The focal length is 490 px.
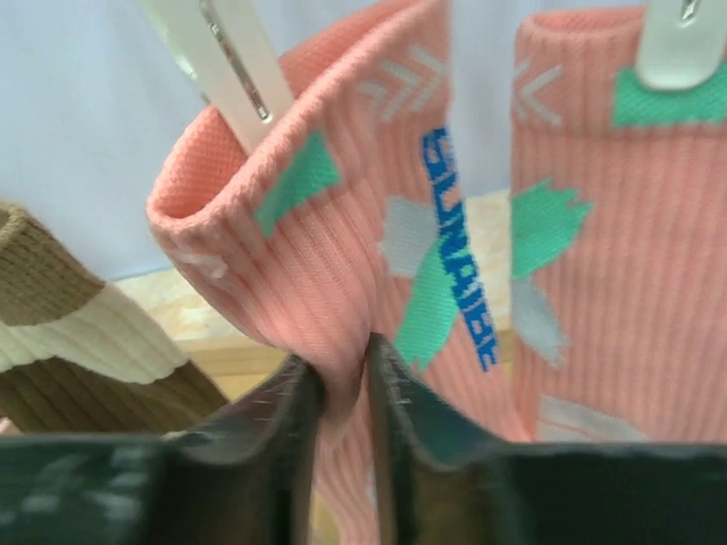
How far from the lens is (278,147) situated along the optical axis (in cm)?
10.9

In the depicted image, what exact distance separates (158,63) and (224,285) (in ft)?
1.74

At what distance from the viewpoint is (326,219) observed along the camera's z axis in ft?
0.41

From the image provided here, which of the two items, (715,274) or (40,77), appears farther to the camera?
(40,77)

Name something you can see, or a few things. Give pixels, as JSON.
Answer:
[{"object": "white clip", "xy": [223, 64]}]

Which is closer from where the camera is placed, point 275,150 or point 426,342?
point 275,150

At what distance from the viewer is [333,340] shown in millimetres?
126

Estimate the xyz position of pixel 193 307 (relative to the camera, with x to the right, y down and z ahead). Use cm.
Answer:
(-22.2, 4.5, 63.8)

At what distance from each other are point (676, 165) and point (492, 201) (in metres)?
0.51

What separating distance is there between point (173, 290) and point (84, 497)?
0.69 metres

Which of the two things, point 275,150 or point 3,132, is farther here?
point 3,132

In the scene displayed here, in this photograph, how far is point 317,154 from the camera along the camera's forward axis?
0.12 metres

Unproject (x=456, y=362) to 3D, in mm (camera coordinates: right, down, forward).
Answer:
(34, 33, 180)

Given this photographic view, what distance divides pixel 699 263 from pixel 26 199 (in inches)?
29.95

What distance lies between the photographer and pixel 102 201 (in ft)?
2.18

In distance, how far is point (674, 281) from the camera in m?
0.16

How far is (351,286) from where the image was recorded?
131 mm

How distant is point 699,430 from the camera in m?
0.18
